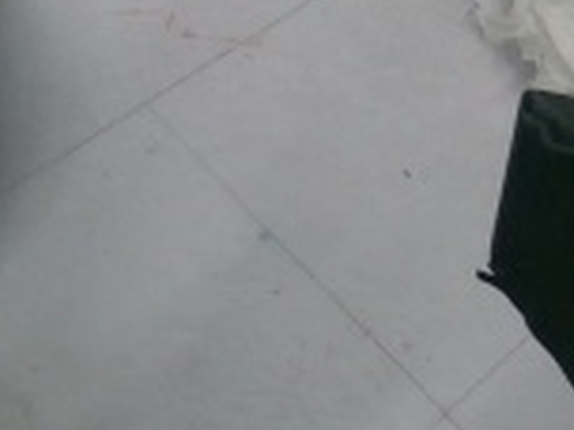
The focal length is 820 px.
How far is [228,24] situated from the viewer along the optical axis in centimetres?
20.2

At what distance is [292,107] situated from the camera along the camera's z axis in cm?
19.2

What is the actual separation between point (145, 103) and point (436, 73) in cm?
7.0

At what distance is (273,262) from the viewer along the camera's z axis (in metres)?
0.171

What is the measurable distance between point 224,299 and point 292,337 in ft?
0.051

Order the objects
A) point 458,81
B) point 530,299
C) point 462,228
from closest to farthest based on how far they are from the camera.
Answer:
point 530,299
point 462,228
point 458,81

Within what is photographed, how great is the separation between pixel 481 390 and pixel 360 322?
26mm

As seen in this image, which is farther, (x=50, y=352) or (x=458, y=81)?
(x=458, y=81)

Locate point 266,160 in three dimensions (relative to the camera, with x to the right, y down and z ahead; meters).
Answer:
(-0.005, -0.012, 0.184)

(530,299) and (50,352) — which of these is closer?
(530,299)

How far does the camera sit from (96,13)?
19.9cm

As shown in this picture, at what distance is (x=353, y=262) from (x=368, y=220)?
0.42 inches

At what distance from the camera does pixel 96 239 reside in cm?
16.8

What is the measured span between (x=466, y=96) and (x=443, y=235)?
39mm

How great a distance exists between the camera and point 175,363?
0.157 meters

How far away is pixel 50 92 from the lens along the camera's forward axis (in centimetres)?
18.5

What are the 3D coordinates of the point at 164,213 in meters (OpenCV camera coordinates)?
(-0.027, 0.000, 0.174)

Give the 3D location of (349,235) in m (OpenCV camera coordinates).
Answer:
(0.013, 0.004, 0.177)

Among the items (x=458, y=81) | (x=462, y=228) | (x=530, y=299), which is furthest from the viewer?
(x=458, y=81)

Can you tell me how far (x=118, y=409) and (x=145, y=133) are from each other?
63 millimetres

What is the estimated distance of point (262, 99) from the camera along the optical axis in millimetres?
192

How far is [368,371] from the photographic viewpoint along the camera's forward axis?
162mm

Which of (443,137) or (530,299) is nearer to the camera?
(530,299)
